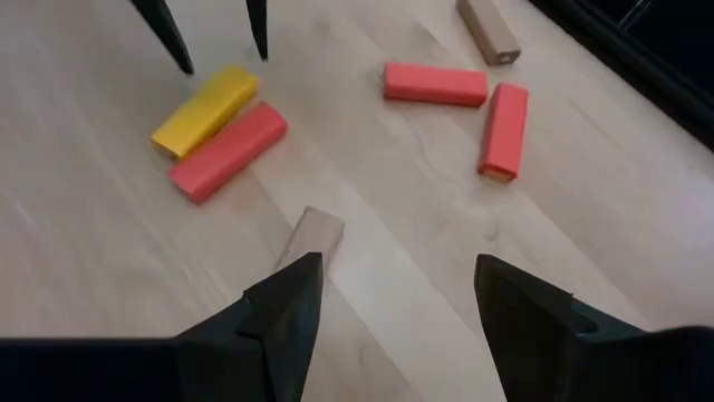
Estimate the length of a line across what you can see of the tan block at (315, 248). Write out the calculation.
Actual size: about 2.7 cm
Edge pixels: (290, 236), (332, 257)
Size in pixels = sqrt((332 - 290)^2 + (257 - 236)^2) = 47 px
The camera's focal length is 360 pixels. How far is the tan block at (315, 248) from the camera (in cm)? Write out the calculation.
Distance = focal length * actual size / size in pixels = 360 * 2.7 / 47 = 20.7 cm
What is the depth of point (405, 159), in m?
0.247
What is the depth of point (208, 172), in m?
0.210
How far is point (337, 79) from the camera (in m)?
0.269
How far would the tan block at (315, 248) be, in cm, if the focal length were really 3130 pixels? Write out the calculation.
Distance = focal length * actual size / size in pixels = 3130 * 2.7 / 47 = 179.8 cm
